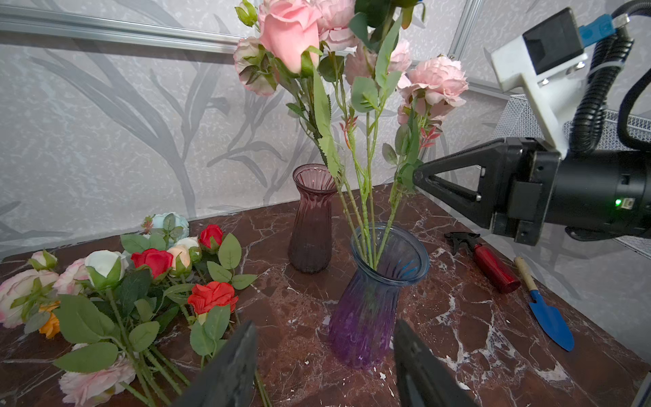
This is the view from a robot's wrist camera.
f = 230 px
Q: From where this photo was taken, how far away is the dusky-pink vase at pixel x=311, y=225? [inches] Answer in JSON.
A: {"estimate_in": 18.0}
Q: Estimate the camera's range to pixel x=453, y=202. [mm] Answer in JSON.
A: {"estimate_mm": 216}
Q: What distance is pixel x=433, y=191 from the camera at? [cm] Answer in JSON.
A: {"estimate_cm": 22.9}
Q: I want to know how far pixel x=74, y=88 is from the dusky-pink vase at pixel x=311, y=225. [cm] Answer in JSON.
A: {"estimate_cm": 49.0}
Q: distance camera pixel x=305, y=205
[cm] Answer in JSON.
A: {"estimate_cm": 43.8}
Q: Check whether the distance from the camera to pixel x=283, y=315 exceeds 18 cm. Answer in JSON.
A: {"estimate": true}
